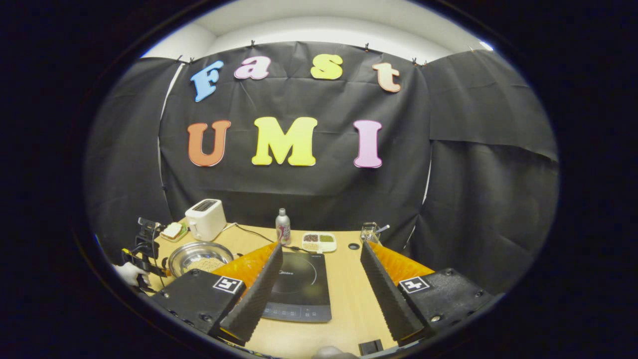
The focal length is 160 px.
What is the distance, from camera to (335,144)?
85.1cm

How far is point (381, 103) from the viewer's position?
0.800 m

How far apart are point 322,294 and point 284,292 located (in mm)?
108

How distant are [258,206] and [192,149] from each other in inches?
24.79

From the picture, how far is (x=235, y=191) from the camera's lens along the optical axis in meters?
0.868

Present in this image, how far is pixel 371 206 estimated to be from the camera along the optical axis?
35.95 inches

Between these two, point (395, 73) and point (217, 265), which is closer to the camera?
point (217, 265)

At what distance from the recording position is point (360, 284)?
0.440 meters

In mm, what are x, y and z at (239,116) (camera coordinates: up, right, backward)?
(441, -469, -792)

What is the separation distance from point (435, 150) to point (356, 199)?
58.2 cm

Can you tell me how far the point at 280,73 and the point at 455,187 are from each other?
1.229m

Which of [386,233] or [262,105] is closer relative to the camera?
[262,105]

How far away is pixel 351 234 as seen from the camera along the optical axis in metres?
0.802

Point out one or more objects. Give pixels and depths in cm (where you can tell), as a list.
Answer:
- divided dish (319, 242): 71.5 cm
- pot (185, 254)
- cooktop (298, 278): 42.8 cm
- glass jar (370, 231)

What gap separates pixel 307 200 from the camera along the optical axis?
2.973 ft

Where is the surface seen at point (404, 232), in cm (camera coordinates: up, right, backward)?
(-38.2, 57.8, -94.2)

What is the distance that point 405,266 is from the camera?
0.291 feet
